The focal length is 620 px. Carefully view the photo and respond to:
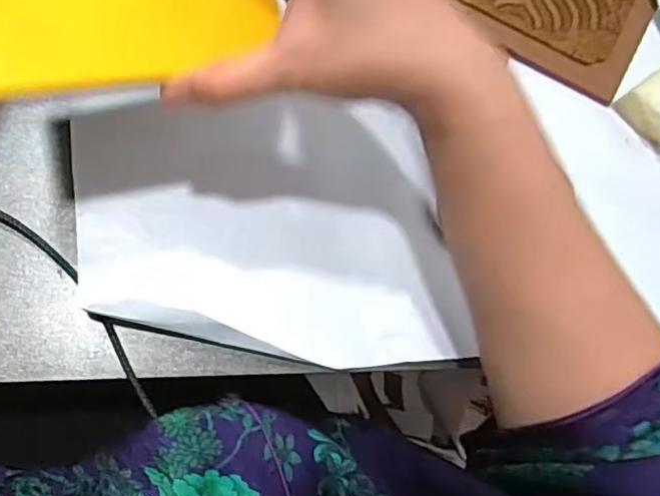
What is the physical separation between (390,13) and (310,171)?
15.5cm

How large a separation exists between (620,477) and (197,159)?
0.278 meters

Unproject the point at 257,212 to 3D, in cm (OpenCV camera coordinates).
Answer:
(-5.0, -2.2, 40.2)

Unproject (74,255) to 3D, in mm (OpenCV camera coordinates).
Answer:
(-162, 4, 364)

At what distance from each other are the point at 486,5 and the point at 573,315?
257 mm

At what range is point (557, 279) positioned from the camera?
12.06 inches

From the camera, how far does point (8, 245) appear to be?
357 mm

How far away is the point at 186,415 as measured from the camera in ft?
1.163

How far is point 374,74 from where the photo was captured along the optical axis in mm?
281

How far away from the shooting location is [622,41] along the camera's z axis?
0.496m

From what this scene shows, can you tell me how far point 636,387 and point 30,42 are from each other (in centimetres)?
31.0

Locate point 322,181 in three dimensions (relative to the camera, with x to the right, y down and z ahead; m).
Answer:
(-0.010, -0.042, 0.416)

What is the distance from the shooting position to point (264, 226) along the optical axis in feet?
1.309

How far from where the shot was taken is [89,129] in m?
0.383

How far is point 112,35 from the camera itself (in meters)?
0.278

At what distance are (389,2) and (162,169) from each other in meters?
0.185

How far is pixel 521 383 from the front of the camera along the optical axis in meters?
0.332

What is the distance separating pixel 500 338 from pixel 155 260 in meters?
0.198
